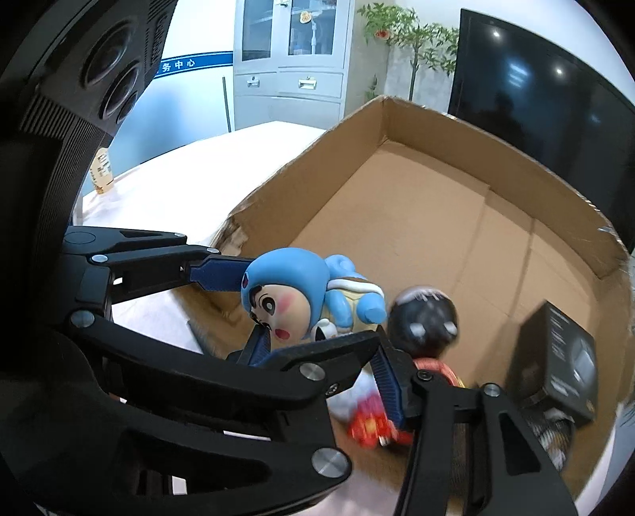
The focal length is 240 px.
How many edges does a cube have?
Twelve

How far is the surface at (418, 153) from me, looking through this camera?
0.294 m

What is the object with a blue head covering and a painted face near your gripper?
It's a small doll or cartoon figure toy.

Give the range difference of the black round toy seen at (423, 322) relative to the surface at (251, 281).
0.029 m

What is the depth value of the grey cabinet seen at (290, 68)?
0.880 m

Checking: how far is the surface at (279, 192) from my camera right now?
0.219 m

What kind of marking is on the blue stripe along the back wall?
White writing

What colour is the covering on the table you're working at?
White

